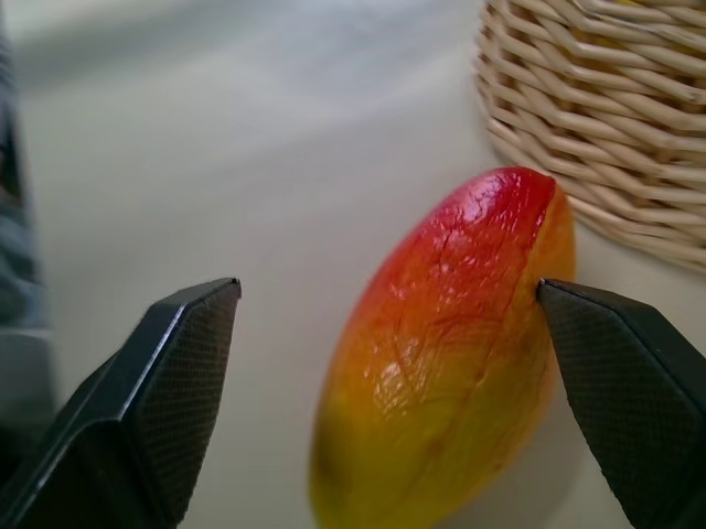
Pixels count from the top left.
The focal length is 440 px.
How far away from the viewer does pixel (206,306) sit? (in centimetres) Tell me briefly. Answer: The distance between the lens and pixel (206,306) is 8.0 cm.
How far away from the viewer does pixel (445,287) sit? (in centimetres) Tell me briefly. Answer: The distance between the lens and pixel (445,287) is 10.0 cm.
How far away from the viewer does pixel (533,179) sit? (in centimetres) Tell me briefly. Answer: The distance between the lens and pixel (533,179) is 11.9 cm.
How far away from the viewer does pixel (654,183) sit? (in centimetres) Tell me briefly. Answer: The distance between the lens and pixel (654,183) is 14.2 cm.
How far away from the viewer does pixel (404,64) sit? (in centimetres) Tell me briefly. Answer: The distance between the lens and pixel (404,64) is 23.4 cm.
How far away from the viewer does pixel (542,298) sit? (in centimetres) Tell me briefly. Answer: The distance between the lens and pixel (542,298) is 9.8 cm.
